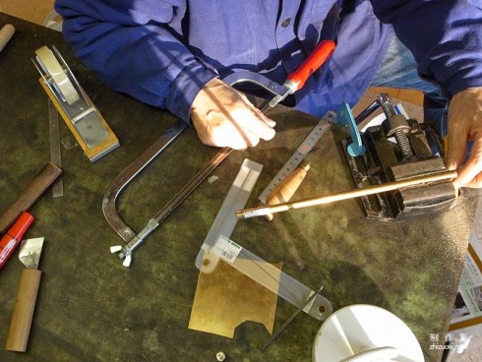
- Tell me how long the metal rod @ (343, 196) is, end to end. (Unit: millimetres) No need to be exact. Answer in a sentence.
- In the real world, the longest dimension of the metal rod @ (343, 196) is about 310 millimetres.
